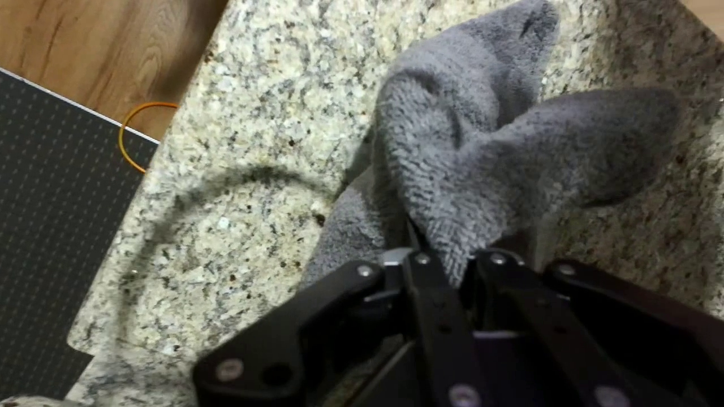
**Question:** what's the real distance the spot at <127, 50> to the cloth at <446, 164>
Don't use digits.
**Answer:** Forty-six inches

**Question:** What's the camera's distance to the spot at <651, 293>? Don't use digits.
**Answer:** Four inches

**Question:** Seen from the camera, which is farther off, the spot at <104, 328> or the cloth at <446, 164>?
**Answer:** The spot at <104, 328>

